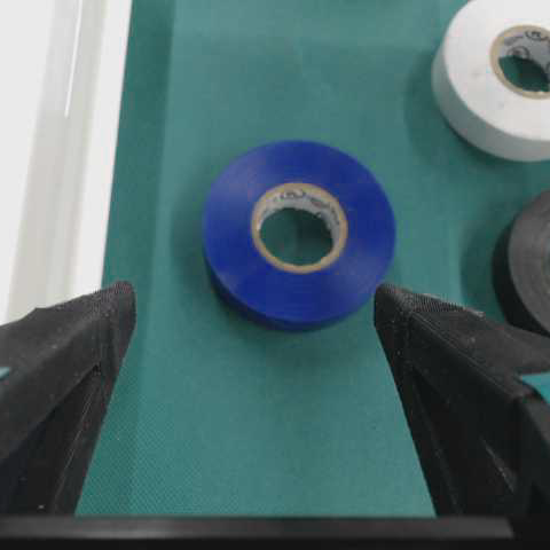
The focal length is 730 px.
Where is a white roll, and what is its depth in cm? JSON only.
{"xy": [513, 123], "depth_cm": 29.5}
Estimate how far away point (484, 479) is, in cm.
12.0
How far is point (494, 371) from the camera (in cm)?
10.0
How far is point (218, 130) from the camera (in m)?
0.307
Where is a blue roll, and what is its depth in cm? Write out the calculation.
Pixel: (309, 177)
Endpoints: (203, 235), (394, 235)
Apparent size = 394 - 203 = 191 px
Physical size ≈ 7.3 cm
Depth = focal length · physical size / apparent size = 730 · 7.3 / 191 = 27.9 cm
